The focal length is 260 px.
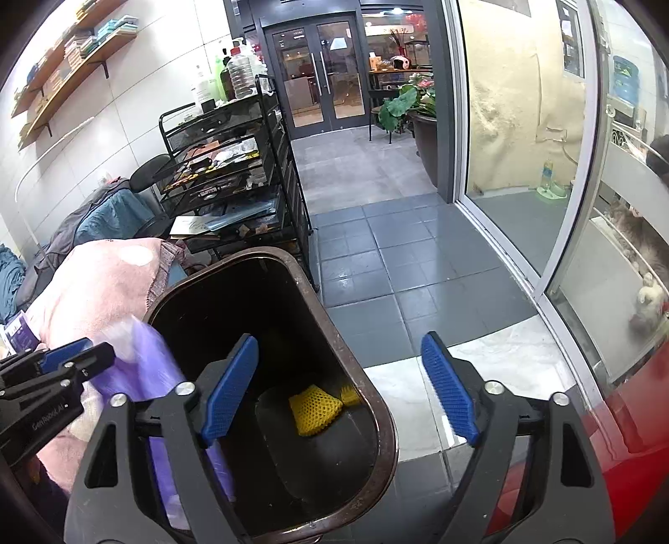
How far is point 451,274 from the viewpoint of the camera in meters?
1.053

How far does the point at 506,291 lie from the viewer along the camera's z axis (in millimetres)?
917

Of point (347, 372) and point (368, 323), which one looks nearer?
point (347, 372)

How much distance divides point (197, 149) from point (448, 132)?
3.922 feet

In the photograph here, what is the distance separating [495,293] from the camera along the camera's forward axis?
3.032 ft

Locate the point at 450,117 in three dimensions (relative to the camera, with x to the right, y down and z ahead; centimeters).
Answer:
(57.3, -79.5, 107.5)

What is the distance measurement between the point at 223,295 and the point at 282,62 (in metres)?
4.295

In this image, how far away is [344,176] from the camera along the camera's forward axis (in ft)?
7.341

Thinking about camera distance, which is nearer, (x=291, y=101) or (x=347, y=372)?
(x=347, y=372)

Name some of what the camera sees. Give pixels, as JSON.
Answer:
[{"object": "yellow foam net", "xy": [314, 404]}]

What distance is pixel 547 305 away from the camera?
748 millimetres

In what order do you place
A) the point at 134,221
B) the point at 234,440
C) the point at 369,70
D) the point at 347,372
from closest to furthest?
the point at 347,372 < the point at 234,440 < the point at 134,221 < the point at 369,70

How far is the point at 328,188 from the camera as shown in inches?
82.04

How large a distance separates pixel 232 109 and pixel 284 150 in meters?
0.286

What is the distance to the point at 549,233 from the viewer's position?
1.005m

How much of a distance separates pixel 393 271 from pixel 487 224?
591 mm

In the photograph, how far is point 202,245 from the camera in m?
0.692

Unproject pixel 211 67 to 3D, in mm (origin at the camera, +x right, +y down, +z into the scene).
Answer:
(-434, -688, 583)
